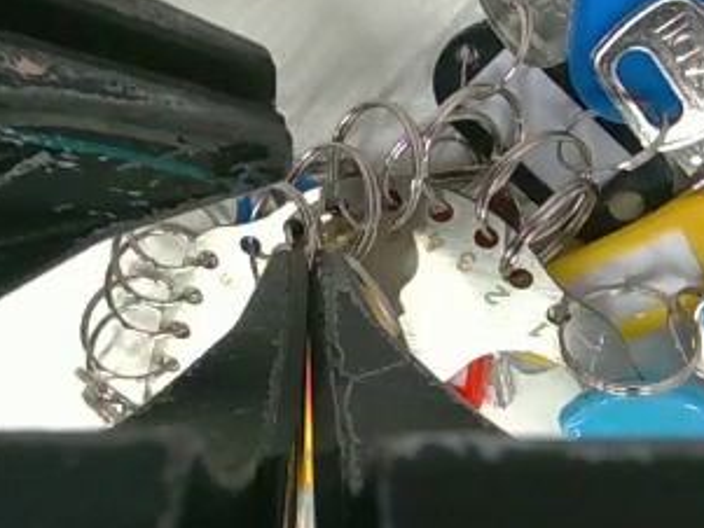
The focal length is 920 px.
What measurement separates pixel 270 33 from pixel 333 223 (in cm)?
3.6

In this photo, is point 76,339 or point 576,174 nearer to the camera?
point 576,174

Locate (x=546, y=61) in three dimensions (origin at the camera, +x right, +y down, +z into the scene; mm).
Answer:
(33, -34, 152)

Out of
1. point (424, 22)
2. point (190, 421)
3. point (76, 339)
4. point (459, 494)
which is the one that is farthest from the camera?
point (76, 339)

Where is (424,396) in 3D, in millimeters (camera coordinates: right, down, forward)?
(7, 12, 89)

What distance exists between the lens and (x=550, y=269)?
6.37 inches

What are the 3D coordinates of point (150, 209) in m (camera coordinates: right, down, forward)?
(-0.027, -0.007, 0.121)

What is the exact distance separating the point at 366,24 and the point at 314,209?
0.03m

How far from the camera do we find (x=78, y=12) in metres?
0.11

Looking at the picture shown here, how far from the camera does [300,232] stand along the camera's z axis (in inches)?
6.40

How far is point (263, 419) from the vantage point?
0.269 ft

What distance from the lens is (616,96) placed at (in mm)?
146

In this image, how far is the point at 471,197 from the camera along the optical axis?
158 mm

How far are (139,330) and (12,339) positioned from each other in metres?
0.04

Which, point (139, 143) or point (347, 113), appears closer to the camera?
point (139, 143)

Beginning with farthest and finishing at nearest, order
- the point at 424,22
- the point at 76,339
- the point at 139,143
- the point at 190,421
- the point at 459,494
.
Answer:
the point at 76,339 → the point at 424,22 → the point at 139,143 → the point at 190,421 → the point at 459,494

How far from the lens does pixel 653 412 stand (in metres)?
0.17

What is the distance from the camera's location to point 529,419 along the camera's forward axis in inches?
7.02

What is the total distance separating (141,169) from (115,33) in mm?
17

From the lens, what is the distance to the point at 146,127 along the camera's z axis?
0.10m

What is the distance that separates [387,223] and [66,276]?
0.08m

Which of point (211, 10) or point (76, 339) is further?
point (76, 339)

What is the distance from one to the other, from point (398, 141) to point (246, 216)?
0.03 m
